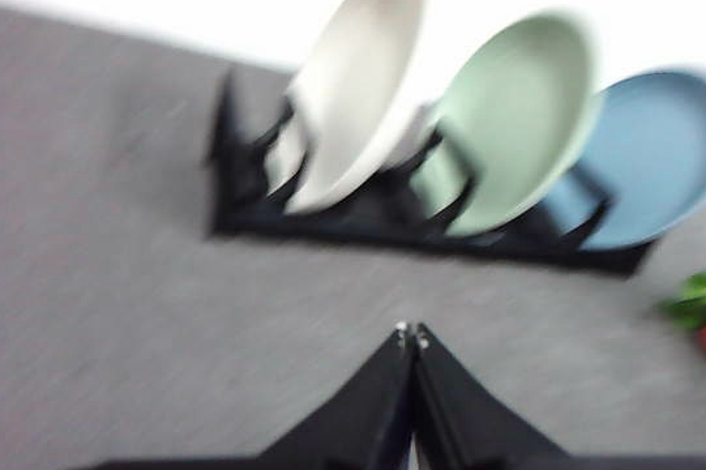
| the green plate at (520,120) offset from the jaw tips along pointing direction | 16.2 in |
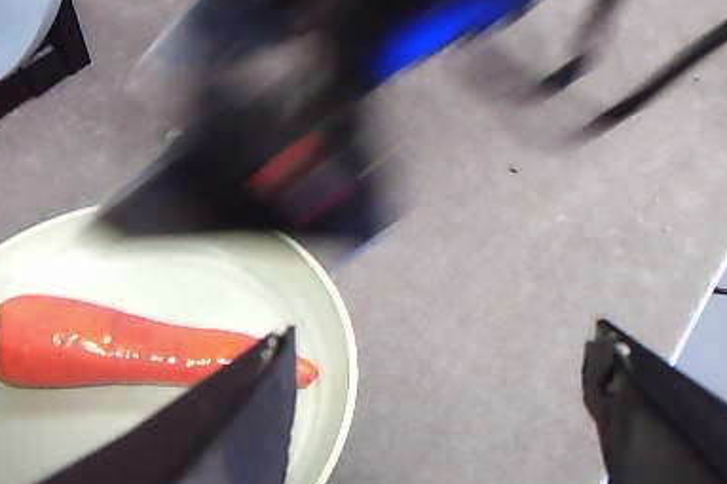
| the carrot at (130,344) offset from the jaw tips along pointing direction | 9.3 in |
